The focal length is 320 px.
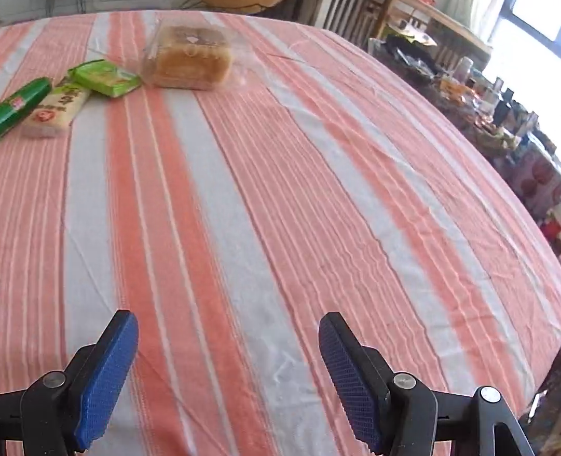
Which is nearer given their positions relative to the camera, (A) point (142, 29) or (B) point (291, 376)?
(B) point (291, 376)

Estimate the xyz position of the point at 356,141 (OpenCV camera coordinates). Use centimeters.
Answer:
(7.4, -8.1, 29.1)

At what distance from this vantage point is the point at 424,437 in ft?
0.182

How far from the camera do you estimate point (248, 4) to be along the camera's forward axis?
1.508 metres

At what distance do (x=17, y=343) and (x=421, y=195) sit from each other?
1.008 feet

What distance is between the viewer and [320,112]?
309 mm

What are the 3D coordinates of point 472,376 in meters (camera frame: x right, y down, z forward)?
(0.129, 0.092, 0.165)

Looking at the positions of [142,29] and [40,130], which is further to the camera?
[142,29]

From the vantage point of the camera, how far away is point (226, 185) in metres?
0.202

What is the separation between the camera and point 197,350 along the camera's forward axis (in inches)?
5.14

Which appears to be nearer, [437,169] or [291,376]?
[291,376]

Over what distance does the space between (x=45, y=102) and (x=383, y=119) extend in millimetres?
348

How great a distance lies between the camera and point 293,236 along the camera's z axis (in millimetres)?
192

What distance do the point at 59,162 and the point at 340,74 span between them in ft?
1.254

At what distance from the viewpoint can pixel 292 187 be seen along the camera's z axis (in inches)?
8.66

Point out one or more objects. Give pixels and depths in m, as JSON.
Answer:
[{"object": "snacks", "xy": [64, 96], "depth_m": 0.194}, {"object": "striped cloth", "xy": [230, 200], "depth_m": 0.195}]

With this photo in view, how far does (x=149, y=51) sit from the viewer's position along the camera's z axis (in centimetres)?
23.8

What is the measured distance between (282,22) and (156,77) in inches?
17.20
